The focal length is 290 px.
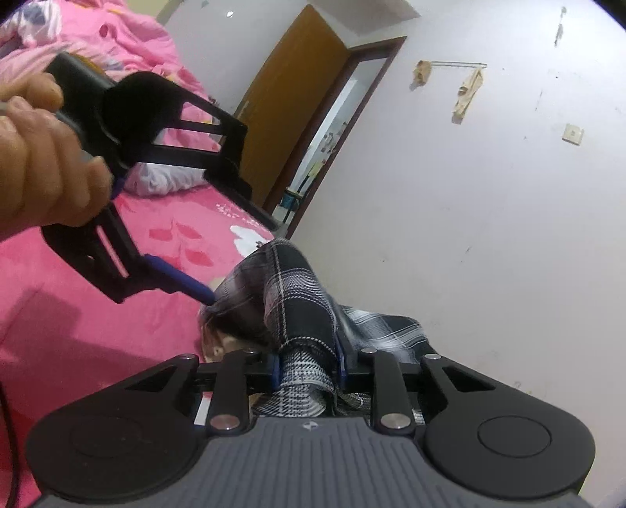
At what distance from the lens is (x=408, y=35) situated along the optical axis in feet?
5.183

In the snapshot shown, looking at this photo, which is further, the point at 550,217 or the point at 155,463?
the point at 550,217

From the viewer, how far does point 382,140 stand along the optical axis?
1.541 metres

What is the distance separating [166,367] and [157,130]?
0.418ft

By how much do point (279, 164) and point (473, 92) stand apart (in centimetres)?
182.6

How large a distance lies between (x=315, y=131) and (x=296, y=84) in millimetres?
498

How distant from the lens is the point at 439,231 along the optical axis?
1137 mm

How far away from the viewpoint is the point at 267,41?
1869 millimetres

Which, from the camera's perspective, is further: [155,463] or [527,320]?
[527,320]

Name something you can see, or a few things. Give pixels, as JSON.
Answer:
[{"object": "plaid", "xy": [296, 297]}]

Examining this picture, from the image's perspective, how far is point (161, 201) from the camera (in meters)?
0.512

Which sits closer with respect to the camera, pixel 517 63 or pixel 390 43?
pixel 517 63

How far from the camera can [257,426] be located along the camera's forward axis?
0.057 meters

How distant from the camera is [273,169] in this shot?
2.531 metres

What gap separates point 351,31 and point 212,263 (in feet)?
9.519

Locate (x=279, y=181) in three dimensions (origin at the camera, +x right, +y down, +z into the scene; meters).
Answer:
(-0.314, -0.819, 2.666)

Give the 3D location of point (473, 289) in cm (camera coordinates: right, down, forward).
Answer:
(59.4, 7.9, 95.7)

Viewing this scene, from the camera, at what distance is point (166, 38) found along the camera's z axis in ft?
2.511
